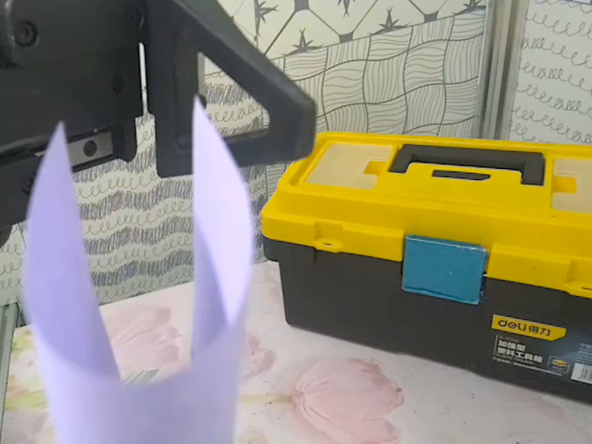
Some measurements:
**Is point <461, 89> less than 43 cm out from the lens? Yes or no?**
No

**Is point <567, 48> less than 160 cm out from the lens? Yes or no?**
Yes

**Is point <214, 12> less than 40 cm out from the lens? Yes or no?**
Yes

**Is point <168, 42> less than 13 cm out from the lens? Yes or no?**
No

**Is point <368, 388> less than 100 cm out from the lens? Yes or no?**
Yes

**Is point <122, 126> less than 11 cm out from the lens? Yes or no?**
No

